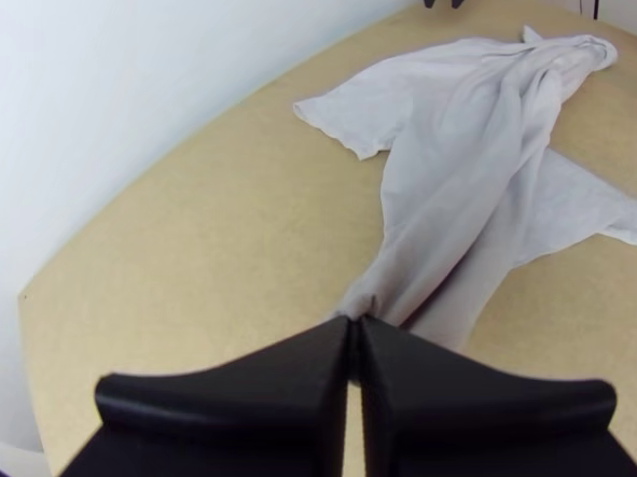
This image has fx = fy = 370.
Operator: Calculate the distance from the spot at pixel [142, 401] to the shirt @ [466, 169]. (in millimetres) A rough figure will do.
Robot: Just about 365 millimeters.
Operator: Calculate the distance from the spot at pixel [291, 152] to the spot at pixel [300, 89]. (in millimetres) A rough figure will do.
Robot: Just about 164 millimeters.
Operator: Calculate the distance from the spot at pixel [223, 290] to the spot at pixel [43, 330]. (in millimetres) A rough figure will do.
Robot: Just about 323 millimeters.
